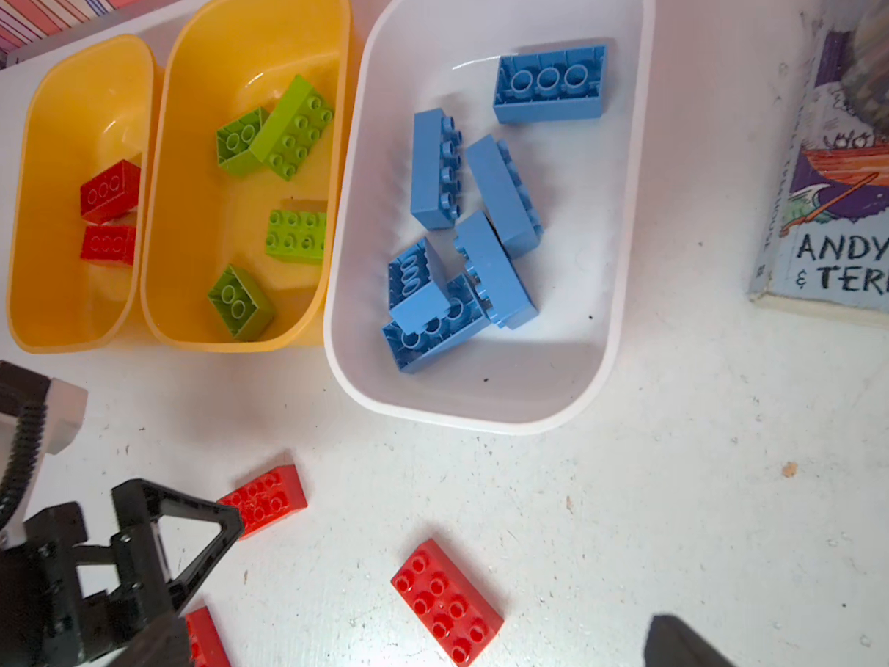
Operator: Which object has less sideways clearance from the picture's right border, the small lime green brick seen at (304, 114) or the red lego seen at (446, 600)?
Robot: the red lego
Operator: If you reflected this image in a mirror held along its bottom edge, would the reflection show the small lime green brick seen at (304, 114) to the left or right of the red lego seen at (446, 600)?
Robot: left
